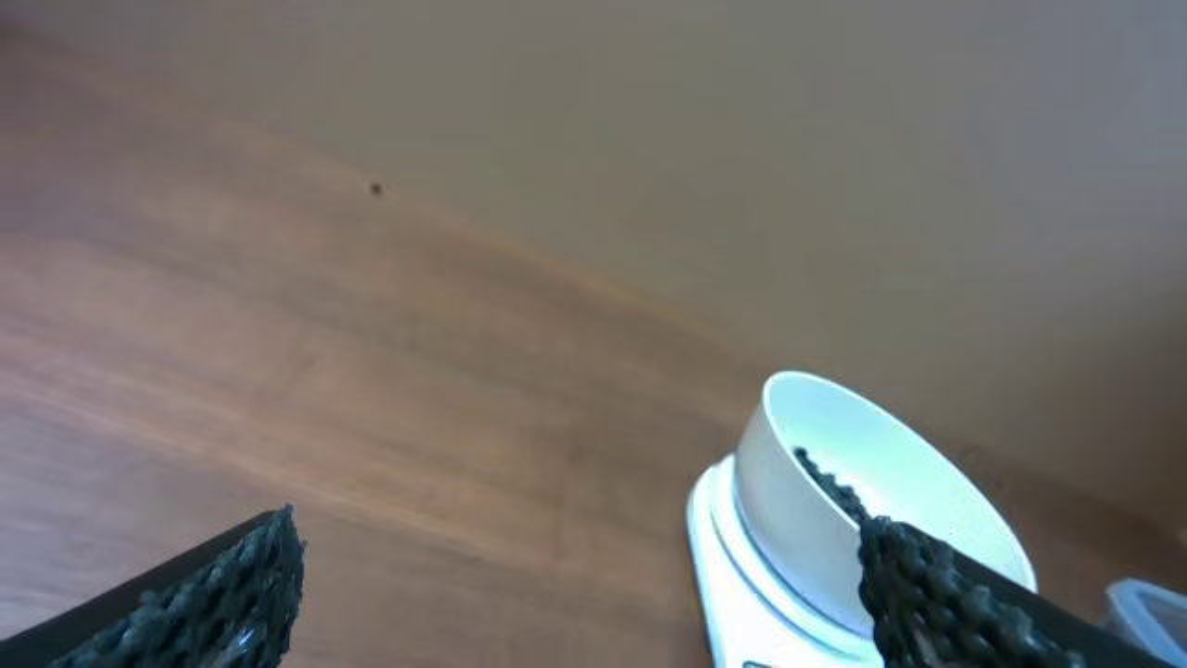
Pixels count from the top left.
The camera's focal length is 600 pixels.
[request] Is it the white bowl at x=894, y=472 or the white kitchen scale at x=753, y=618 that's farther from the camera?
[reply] white bowl
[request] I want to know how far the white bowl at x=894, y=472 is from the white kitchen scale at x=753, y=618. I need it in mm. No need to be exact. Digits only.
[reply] 161
